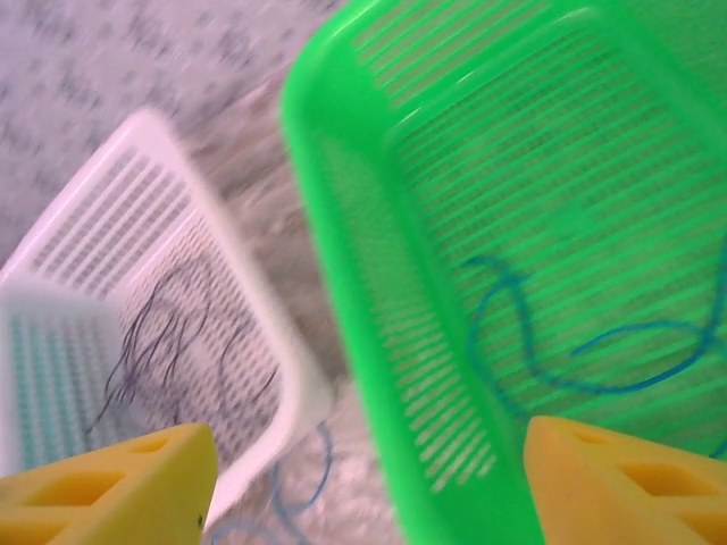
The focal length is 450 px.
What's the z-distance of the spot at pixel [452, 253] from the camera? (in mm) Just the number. 318
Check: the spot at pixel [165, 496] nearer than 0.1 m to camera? Yes.
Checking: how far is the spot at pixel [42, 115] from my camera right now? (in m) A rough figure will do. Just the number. 0.52
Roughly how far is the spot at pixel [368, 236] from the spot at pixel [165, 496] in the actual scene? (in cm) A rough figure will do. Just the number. 22
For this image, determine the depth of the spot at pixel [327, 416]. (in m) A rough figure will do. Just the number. 0.33
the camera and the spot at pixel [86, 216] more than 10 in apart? Yes.
